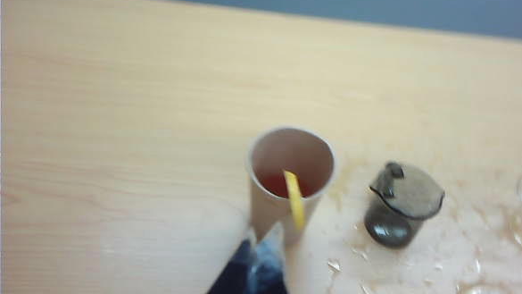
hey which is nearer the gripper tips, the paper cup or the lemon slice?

the lemon slice

